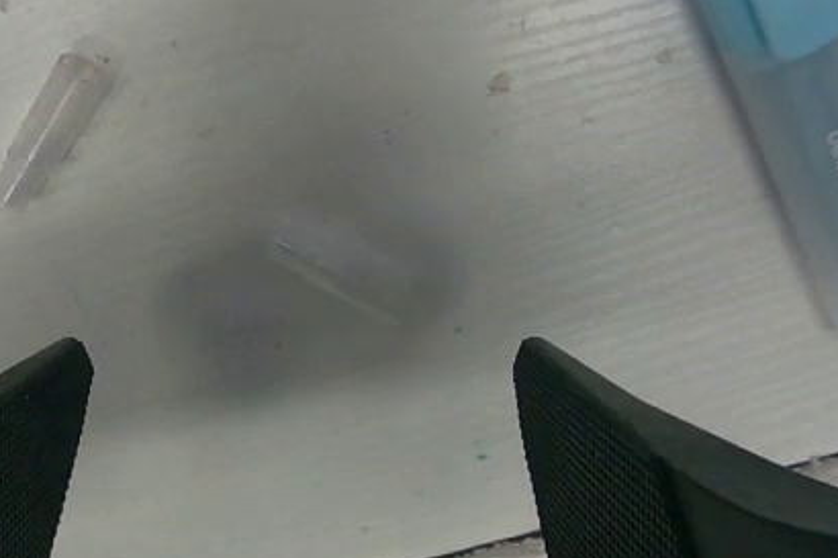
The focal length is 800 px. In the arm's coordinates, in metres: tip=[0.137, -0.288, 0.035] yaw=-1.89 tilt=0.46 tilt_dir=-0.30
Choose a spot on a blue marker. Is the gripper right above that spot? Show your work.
Blue marker: pixel (802, 37)
Spot straight below the gripper: (298, 325)
Gap right in the picture ≈ 0.087 m
Gap up in the picture ≈ 0.065 m
Picture right, in the arm's axes = (cos(yaw), sin(yaw)) = (cos(-1.89), sin(-1.89)) = (-0.314, -0.949)
Picture up, in the arm's axes = (-sin(yaw), cos(yaw)) = (0.949, -0.314)
Move = gap right × picture right + gap up × picture up = 0.087 × (-0.314, -0.949) + 0.065 × (0.949, -0.314) = (0.034, -0.103) m
Target = tip + move = (0.137, -0.288) + (0.034, -0.103) = (0.171, -0.391) m
Length of the move = √(0.034² + (-0.103)²) = 0.108 m
Lined up (within 0.02 m)? 0.108 ≥ 0.02, so no
